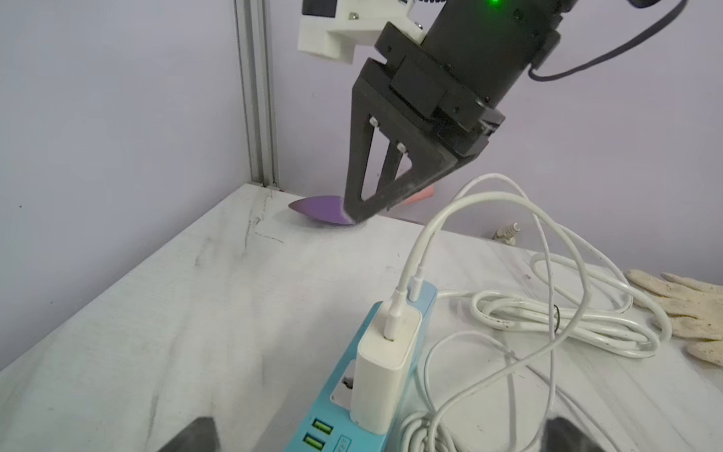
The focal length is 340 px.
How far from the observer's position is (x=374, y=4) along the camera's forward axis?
21.1cm

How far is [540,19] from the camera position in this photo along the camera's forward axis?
0.575 feet

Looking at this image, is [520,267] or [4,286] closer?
[4,286]

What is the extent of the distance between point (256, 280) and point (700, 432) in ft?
1.344

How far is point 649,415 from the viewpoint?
254 millimetres

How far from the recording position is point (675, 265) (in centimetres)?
47.2

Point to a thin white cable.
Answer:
[437, 219]

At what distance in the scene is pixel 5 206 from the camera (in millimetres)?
255

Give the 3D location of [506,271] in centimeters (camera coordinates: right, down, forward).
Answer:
(18.1, 5.3, 40.7)

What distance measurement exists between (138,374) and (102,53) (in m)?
0.245

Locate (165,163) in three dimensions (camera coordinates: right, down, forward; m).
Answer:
(-0.209, -0.062, 0.387)

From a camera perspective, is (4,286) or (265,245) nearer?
(4,286)

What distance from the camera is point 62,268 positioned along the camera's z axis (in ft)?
0.975

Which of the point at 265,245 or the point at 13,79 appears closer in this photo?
the point at 13,79

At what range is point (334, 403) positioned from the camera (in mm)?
216

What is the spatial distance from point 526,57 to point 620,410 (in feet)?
0.888

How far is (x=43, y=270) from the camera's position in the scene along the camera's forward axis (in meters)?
0.283

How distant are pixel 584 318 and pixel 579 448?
309mm
